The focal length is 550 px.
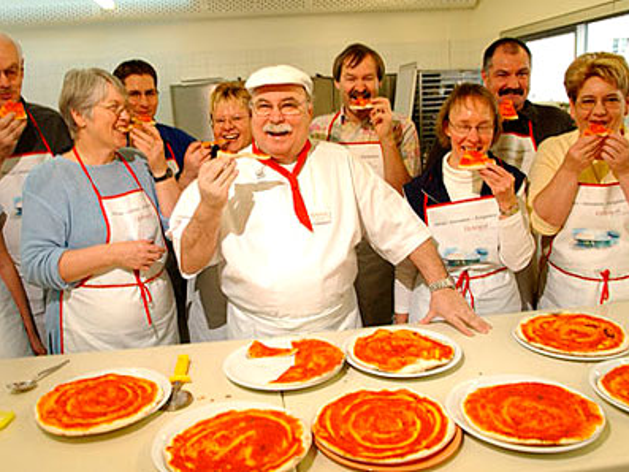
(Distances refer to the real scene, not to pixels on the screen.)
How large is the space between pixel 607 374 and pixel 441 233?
994mm

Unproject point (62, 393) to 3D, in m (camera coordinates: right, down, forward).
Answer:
(-0.68, 0.43, 1.45)

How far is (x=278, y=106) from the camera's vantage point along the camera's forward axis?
2.10 meters

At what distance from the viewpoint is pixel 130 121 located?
2.21 m

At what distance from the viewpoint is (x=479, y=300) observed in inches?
94.6

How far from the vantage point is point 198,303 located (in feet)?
8.53

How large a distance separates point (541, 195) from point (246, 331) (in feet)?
4.46

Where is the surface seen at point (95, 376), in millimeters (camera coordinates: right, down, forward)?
(-639, 410, 1562)

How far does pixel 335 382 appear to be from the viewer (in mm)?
1585

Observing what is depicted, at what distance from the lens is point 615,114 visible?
2361 mm

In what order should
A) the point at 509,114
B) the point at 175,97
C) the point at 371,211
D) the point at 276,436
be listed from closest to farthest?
the point at 276,436 → the point at 371,211 → the point at 509,114 → the point at 175,97

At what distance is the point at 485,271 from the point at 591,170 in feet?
2.07

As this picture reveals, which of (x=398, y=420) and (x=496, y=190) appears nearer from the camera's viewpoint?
(x=398, y=420)

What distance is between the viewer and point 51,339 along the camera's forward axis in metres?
2.22

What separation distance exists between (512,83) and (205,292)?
1969 mm

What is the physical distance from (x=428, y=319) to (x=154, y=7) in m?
5.84

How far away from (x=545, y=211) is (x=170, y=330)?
166 cm

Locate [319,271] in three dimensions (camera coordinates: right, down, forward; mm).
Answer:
(17, 135, 2077)

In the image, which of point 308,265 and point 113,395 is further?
point 308,265

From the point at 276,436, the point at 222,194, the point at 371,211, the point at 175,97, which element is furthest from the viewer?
the point at 175,97

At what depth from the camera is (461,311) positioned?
6.49 ft

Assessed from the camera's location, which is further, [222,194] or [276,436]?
[222,194]

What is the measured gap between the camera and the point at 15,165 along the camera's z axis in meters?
2.62
